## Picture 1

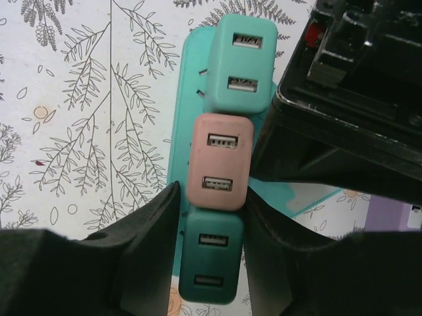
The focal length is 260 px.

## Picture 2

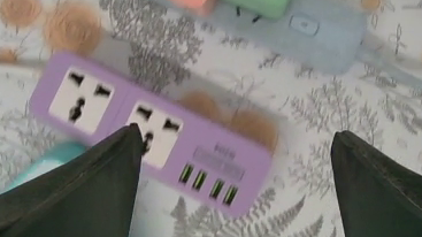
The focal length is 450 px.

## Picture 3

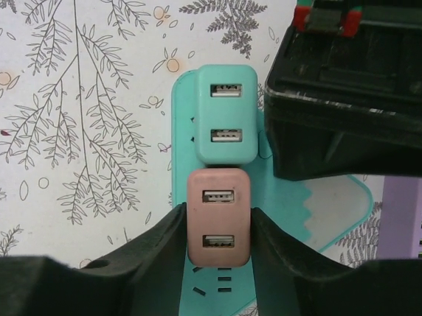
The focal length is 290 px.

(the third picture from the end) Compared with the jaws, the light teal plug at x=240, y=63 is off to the right.
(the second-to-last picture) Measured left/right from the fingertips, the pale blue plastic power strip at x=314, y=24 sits 48 mm to the right.
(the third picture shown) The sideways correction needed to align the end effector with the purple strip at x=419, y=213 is 142 mm to the right.
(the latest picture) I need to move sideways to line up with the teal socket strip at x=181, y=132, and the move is 21 mm to the left.
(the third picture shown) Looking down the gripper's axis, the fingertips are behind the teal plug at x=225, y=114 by 11 mm.
